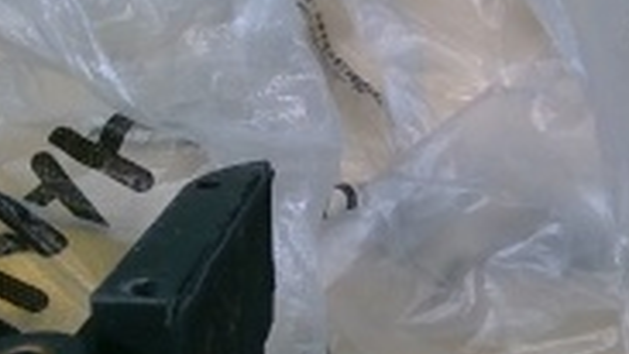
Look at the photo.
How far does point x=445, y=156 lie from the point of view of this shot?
19.0cm
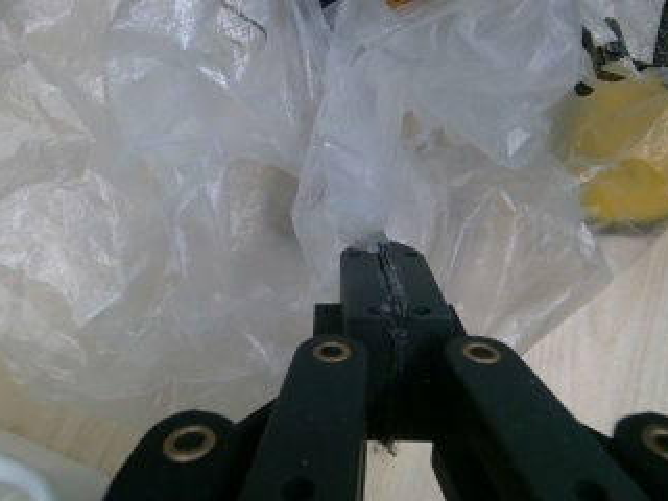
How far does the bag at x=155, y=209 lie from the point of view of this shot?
14.1cm
